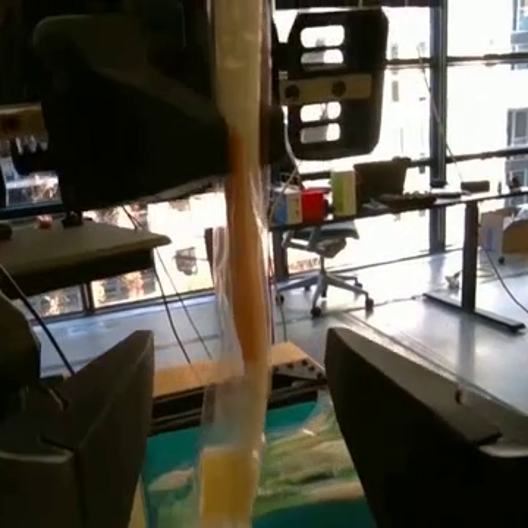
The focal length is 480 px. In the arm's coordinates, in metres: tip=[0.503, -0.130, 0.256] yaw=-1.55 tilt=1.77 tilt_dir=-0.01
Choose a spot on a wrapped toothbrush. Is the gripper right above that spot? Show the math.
Wrapped toothbrush: pixel (238, 338)
Going straight down, the gripper lands at: (249, 343)
Gap right in the image ≈ -0.002 m
Gap up in the image ≈ 0.002 m
Image right, in the arm's axes = (cos(yaw), sin(yaw)) = (cos(-1.55), sin(-1.55)) = (0.021, -1.000)
Image up, in the arm's axes = (-sin(yaw), cos(yaw)) = (1.000, 0.021)
Move = gap right × image right + gap up × image up = -0.002 × (0.021, -1.000) + 0.002 × (1.000, 0.021) = (0.002, 0.002) m
New position = tip + move = (0.503, -0.130) + (0.002, 0.002) = (0.505, -0.128) m
Distance to move = √(0.002² + 0.002²) = 0.003 m
Lined up (within 0.02 m)? 0.003 < 0.02, so yes
